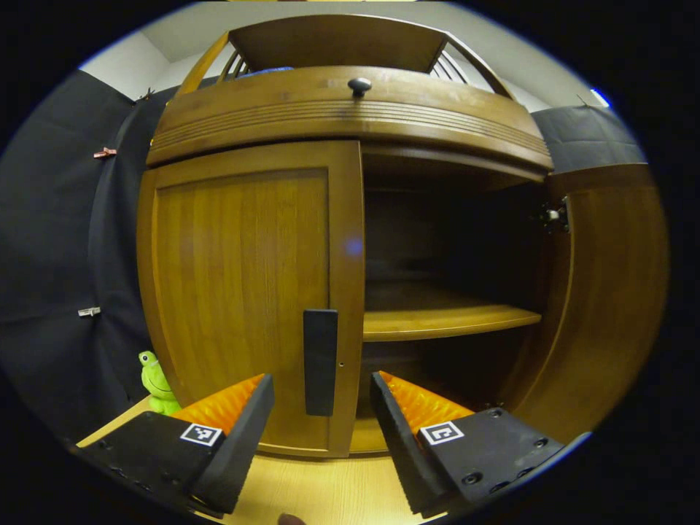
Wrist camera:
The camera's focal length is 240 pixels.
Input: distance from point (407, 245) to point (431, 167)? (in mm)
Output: 305 millimetres
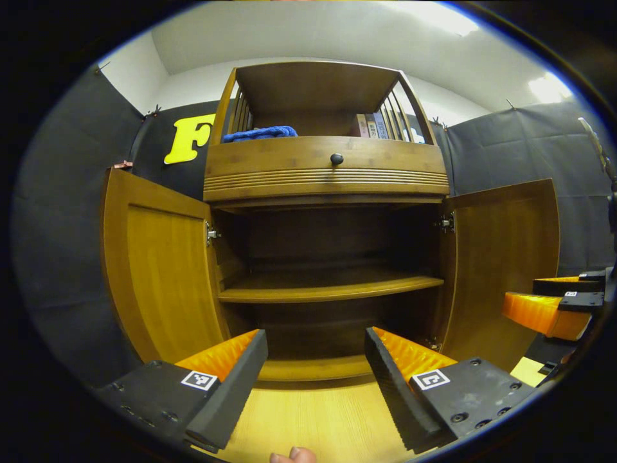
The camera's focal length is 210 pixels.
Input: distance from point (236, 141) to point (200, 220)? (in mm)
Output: 245 millimetres
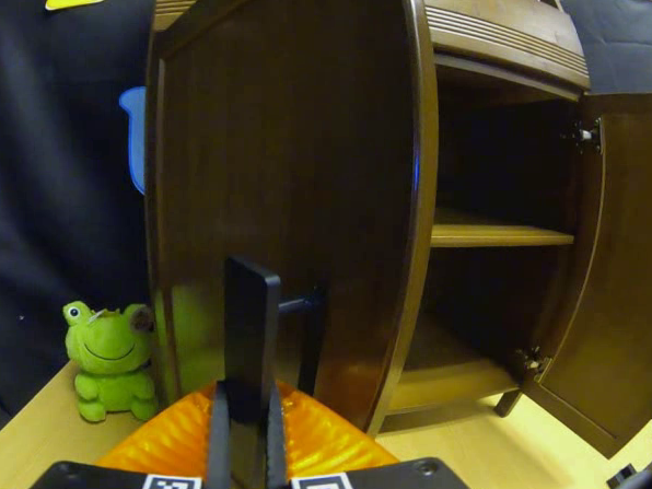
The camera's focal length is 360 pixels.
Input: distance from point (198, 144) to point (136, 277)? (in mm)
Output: 623 millimetres
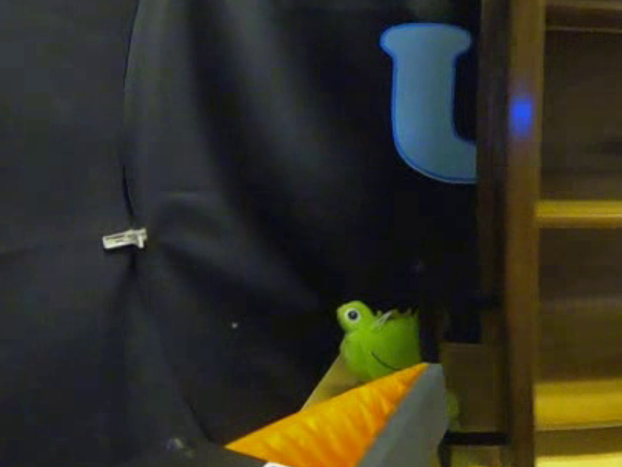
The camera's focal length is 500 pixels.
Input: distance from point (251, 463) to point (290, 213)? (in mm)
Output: 829 millimetres
